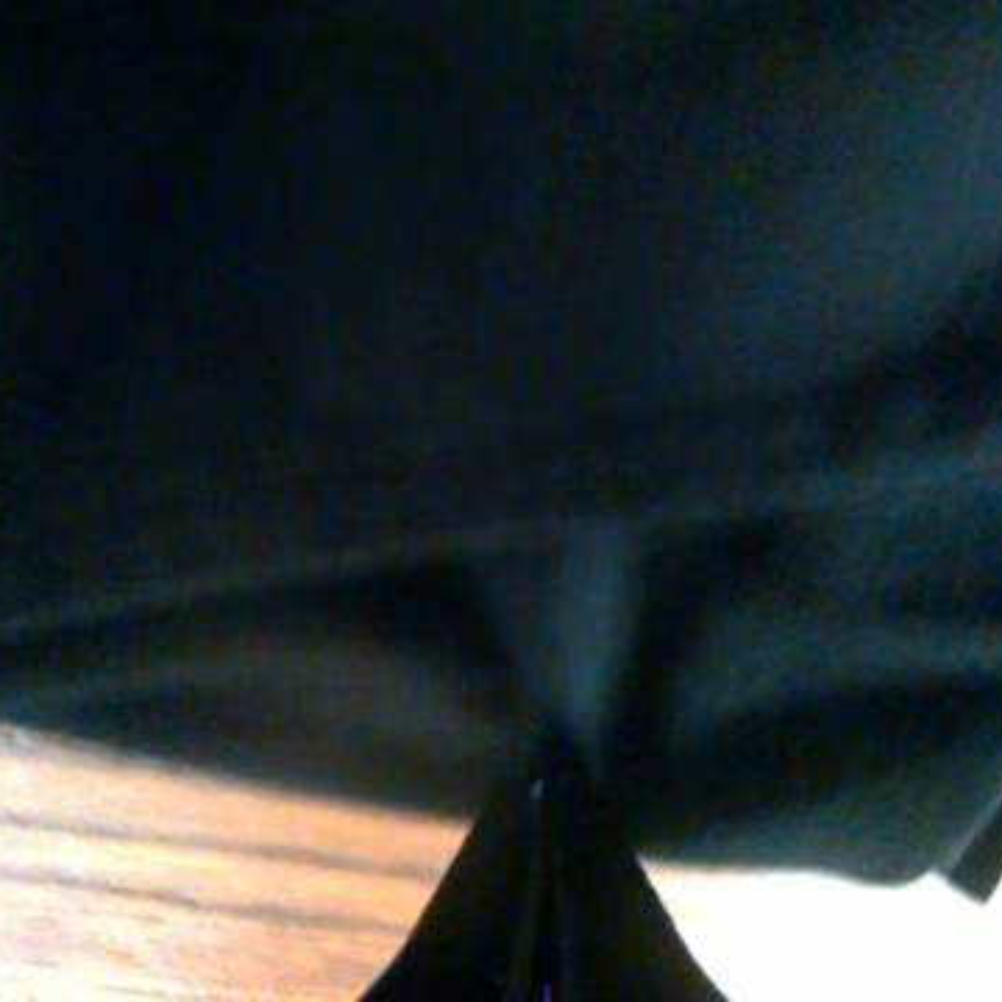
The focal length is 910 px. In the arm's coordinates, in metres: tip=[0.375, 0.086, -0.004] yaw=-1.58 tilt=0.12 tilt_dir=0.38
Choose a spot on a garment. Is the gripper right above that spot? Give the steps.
Garment: at (349, 388)
Spot straight below the gripper: (543, 798)
Error right in the picture ≈ -0.018 m
Error up in the picture ≈ 0.046 m
Picture right, in the arm's axes = (cos(yaw), sin(yaw)) = (cos(-1.58), sin(-1.58)) = (-0.009, -1.000)
Picture up, in the arm's axes = (-sin(yaw), cos(yaw)) = (1.000, -0.009)
Move = error right * picture right + error up * picture up = -0.018 * (-0.009, -1.000) + 0.046 * (1.000, -0.009) = (0.046, 0.018) m
New position = tip + move = (0.375, 0.086) + (0.046, 0.018) = (0.421, 0.104) m
Distance to move = sqrt(0.046^2 + 0.018^2) = 0.049 m
Lined up (within 0.02 m)? 0.049 >= 0.02, so no
